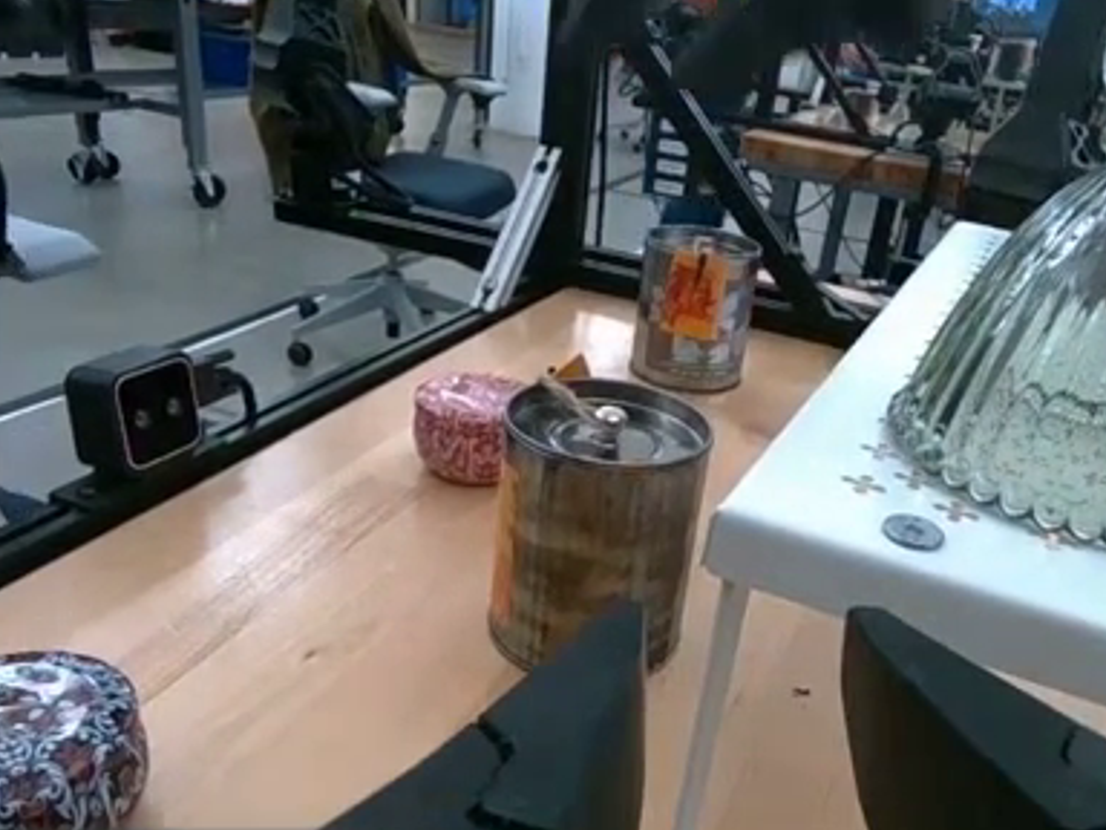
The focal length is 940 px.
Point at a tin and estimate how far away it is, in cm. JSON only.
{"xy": [701, 263], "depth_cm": 56.3}
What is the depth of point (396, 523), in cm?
42.4
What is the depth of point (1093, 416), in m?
0.158
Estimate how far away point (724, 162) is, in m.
0.717
